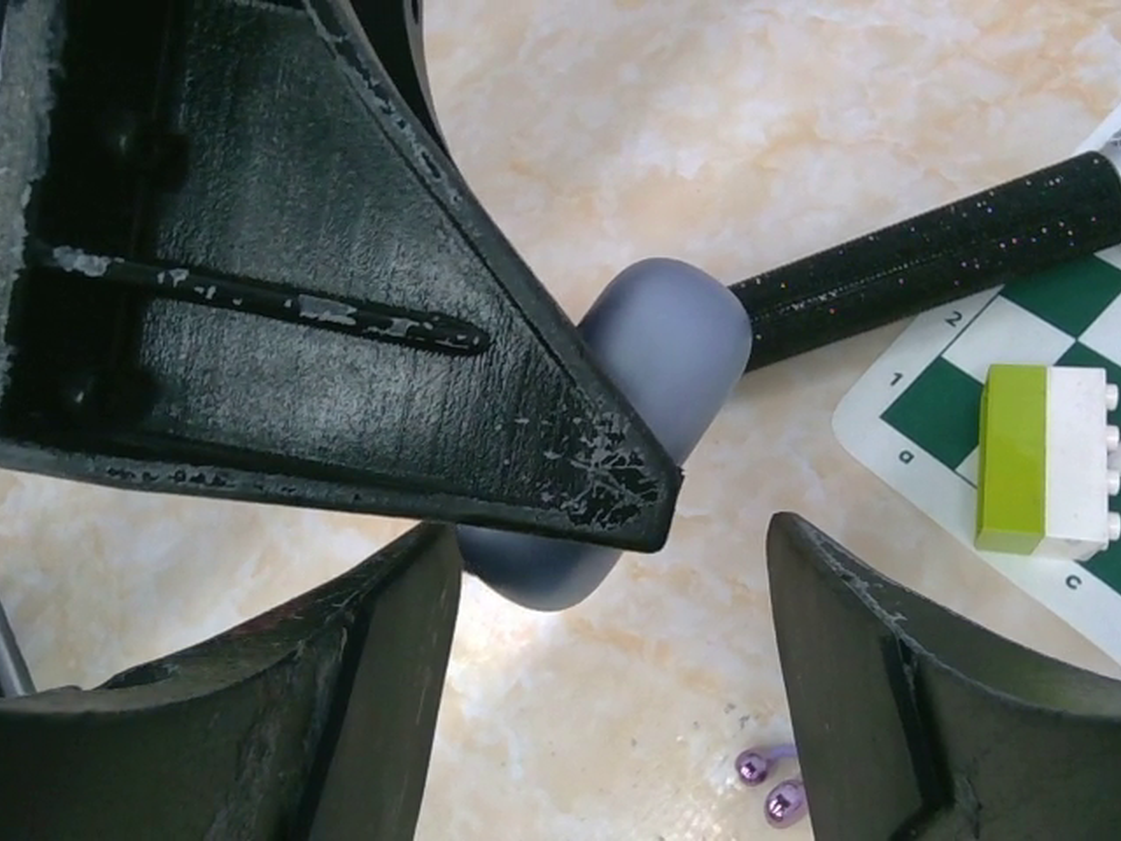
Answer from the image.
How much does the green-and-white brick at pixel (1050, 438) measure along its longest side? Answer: 2.6 inches.
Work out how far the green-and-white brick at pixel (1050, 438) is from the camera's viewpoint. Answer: 10.4 inches.
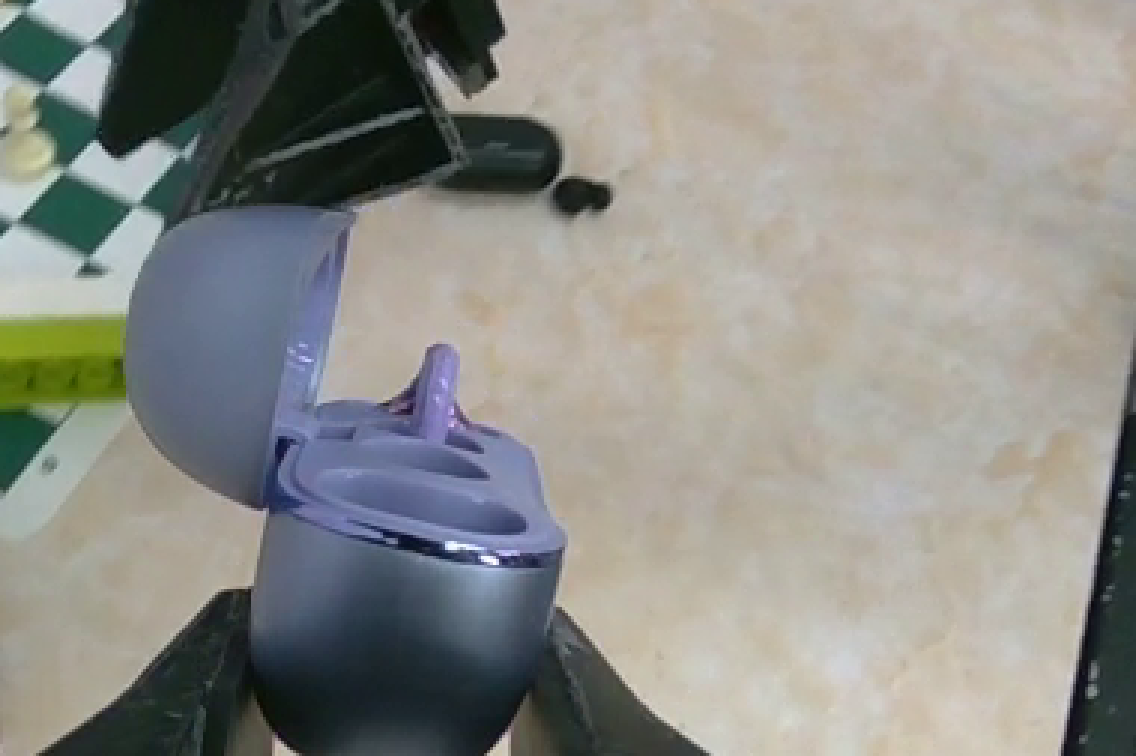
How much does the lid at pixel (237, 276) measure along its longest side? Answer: 1.0 inches.
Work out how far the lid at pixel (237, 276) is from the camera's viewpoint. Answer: 4.3 inches.
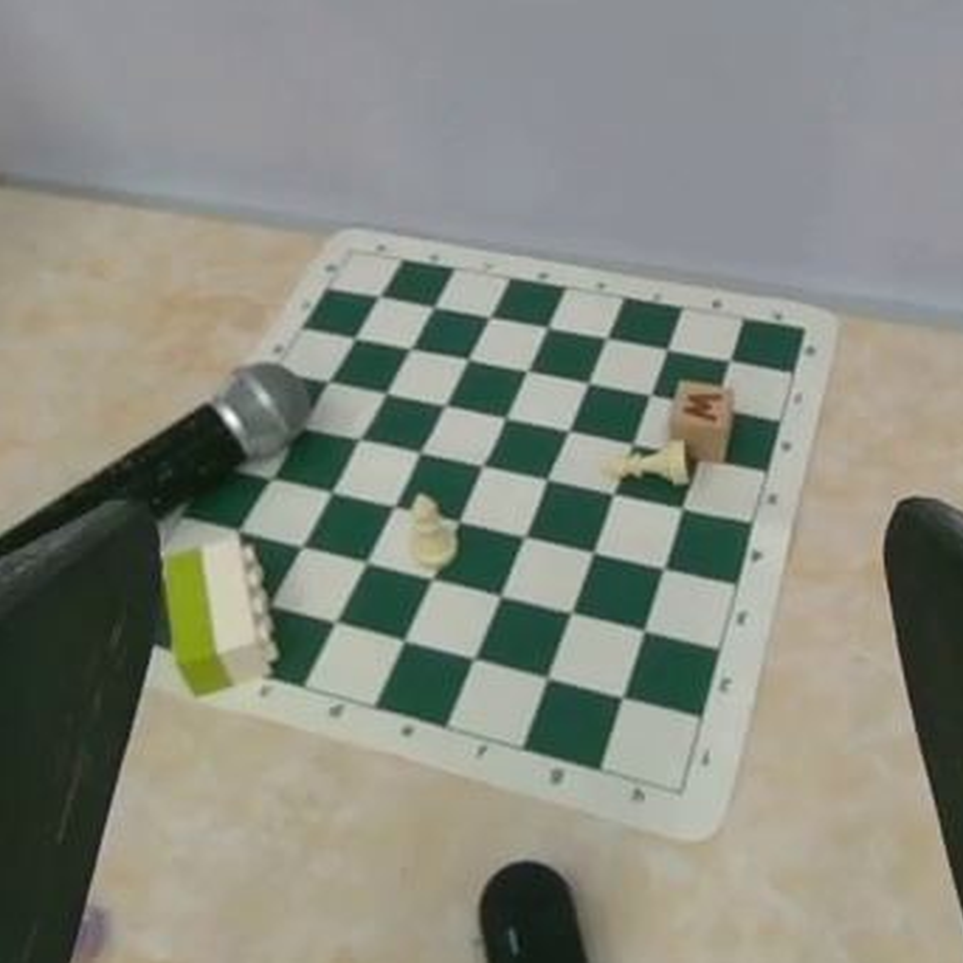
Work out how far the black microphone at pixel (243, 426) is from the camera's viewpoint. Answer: 25.6 inches.
